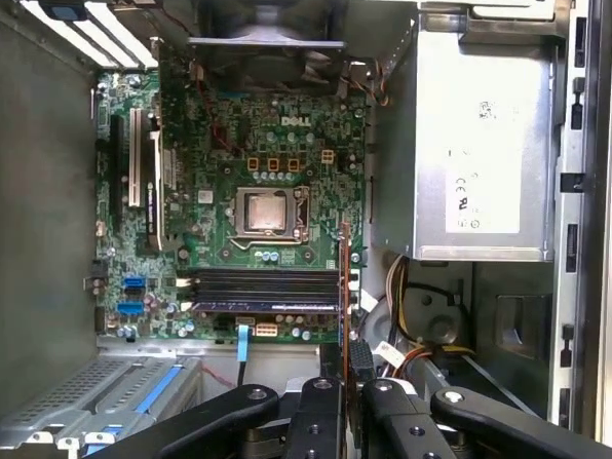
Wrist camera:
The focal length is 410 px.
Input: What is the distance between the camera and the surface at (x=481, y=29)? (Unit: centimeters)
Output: ~21.6 centimeters
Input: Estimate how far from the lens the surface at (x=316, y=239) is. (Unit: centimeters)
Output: ~37.3 centimeters
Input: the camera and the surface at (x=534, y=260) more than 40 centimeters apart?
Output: no
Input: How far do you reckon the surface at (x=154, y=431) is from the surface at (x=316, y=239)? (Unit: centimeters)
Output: ~28.8 centimeters
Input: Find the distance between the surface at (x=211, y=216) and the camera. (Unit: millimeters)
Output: ~373 millimeters
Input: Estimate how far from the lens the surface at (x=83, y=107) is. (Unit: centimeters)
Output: ~35.5 centimeters
